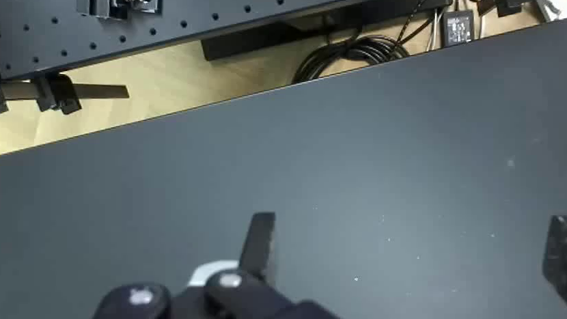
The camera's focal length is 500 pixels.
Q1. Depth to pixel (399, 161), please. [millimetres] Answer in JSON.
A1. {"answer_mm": 487}

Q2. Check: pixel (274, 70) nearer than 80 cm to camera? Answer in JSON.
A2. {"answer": false}

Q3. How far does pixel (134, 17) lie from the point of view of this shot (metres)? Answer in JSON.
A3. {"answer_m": 0.550}

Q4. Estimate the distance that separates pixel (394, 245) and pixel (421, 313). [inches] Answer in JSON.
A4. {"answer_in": 3.1}

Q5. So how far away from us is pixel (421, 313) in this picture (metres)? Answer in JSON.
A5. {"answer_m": 0.508}

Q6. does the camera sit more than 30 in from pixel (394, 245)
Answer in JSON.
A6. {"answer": false}

